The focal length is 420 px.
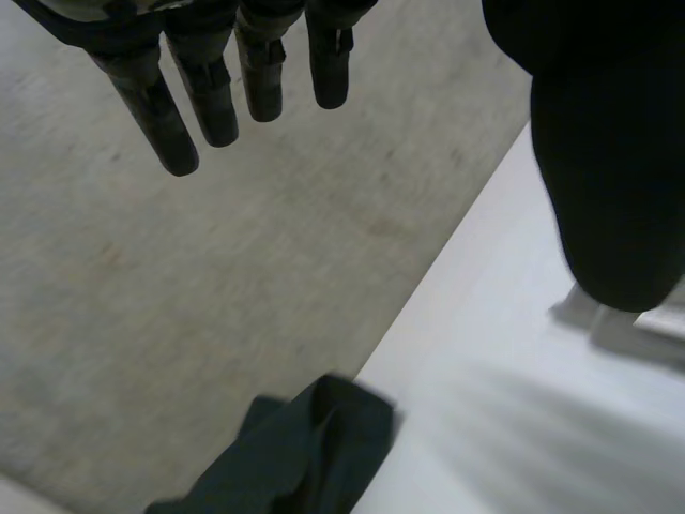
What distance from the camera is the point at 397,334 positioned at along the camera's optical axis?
64.1 centimetres

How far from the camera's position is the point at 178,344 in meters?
0.62

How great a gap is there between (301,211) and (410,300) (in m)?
0.23

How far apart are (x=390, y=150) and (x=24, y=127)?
538 mm

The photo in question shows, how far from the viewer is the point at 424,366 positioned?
0.50 m

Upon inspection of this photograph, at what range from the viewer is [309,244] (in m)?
0.67

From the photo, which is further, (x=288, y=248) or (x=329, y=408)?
(x=288, y=248)

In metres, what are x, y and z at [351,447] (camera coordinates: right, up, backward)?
(0.008, -0.196, -0.439)

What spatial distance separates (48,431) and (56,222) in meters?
0.29

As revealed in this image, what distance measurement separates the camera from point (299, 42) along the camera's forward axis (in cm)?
67.2

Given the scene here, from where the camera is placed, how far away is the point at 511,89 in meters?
0.76

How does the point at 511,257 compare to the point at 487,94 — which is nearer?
the point at 511,257

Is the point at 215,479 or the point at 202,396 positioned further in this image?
the point at 202,396

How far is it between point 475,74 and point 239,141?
432 mm

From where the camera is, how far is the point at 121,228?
607 mm

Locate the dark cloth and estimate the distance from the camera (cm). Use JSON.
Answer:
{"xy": [299, 449], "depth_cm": 42.8}

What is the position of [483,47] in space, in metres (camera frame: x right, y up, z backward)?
(0.250, 0.381, -0.746)

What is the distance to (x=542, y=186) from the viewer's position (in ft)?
1.75
